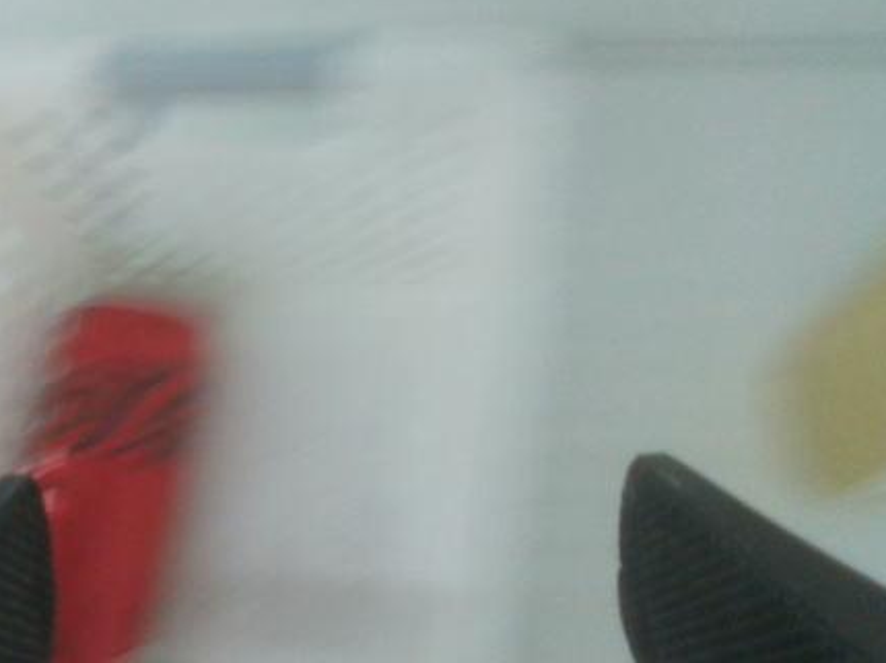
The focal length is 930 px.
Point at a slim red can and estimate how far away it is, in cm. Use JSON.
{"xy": [122, 462], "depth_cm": 34.5}
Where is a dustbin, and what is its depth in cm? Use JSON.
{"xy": [266, 334], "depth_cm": 36.9}
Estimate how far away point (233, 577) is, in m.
0.34
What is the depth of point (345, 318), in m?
0.36
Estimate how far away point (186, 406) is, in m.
0.36
